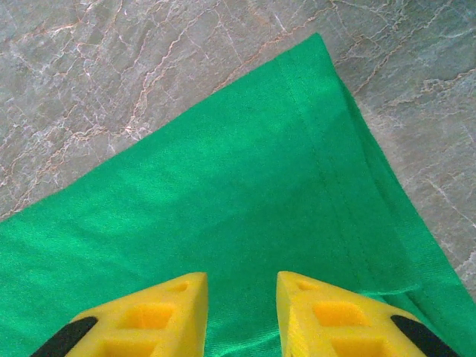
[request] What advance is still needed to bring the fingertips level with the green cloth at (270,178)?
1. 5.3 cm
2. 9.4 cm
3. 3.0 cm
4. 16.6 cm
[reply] 1
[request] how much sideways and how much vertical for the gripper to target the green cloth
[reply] 1.3 cm to the right; 1.2 cm up.
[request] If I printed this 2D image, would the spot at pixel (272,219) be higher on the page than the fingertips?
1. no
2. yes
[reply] 2
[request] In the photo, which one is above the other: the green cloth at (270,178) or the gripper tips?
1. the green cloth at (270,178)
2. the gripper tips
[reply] 1
